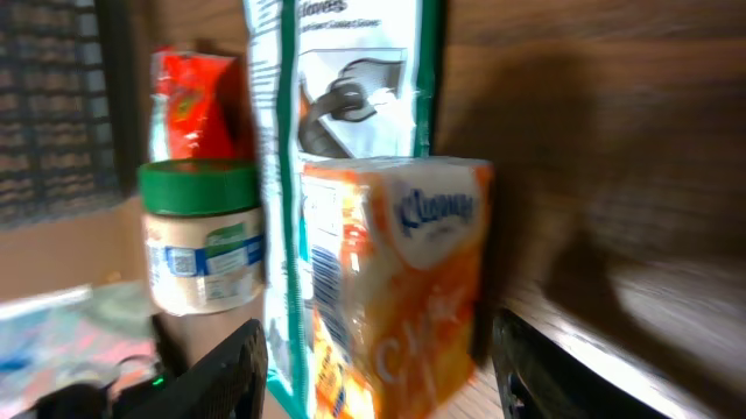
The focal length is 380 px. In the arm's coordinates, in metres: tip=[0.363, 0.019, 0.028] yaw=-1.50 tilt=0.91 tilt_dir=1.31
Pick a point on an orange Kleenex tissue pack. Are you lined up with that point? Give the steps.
Orange Kleenex tissue pack: at (398, 208)
Spot straight below the gripper: (368, 346)
Gap right in the image ≈ 0.008 m
Gap up in the image ≈ 0.036 m
Image right, in the arm's axes = (cos(yaw), sin(yaw)) = (cos(-1.50), sin(-1.50)) = (0.071, -0.997)
Image up, in the arm's axes = (-sin(yaw), cos(yaw)) = (0.997, 0.071)
Move = gap right · image right + gap up · image up = 0.008 · (0.071, -0.997) + 0.036 · (0.997, 0.071) = (0.036, -0.005) m
Goal = tip + move = (0.363, 0.019) + (0.036, -0.005) = (0.399, 0.014) m
Length of the move = √(0.036² + (-0.005)²) = 0.036 m
Lined up (within 0.02 m)? 0.036 ≥ 0.02, so no
